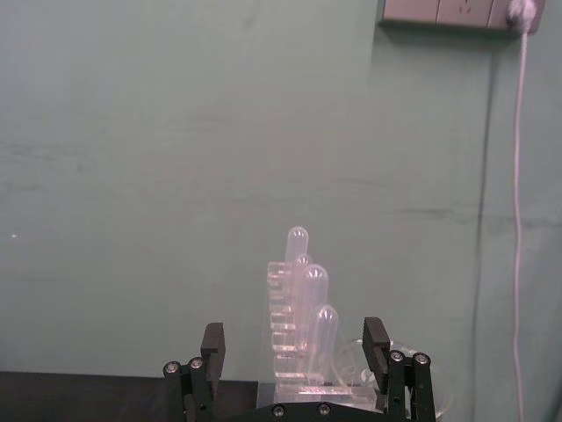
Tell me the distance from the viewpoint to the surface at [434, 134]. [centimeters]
59.0 cm
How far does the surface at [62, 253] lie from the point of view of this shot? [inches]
24.9 in
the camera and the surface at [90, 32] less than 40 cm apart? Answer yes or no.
No
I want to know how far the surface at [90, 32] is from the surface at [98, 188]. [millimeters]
247 mm
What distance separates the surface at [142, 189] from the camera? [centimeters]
59.8 cm
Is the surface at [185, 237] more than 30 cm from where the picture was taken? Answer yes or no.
Yes
